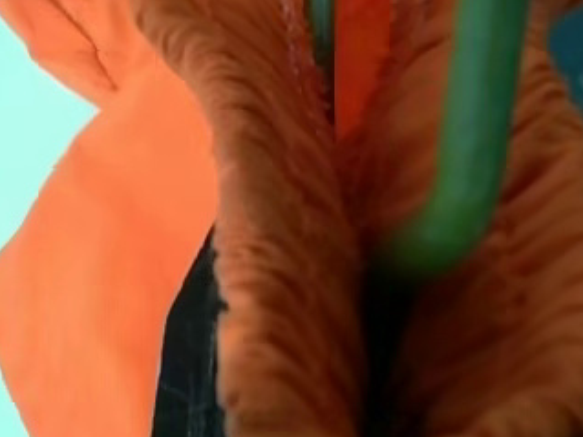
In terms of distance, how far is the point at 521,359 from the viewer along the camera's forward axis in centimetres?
9.0

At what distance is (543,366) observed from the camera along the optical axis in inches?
3.45

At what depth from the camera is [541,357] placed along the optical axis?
0.089 meters

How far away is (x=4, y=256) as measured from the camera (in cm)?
31.0

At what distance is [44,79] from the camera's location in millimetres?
371

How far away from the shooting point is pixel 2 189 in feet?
1.187

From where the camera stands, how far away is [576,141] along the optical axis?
0.093 m

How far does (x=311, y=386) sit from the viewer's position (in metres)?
0.086

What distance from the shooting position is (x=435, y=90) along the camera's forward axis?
0.098 metres
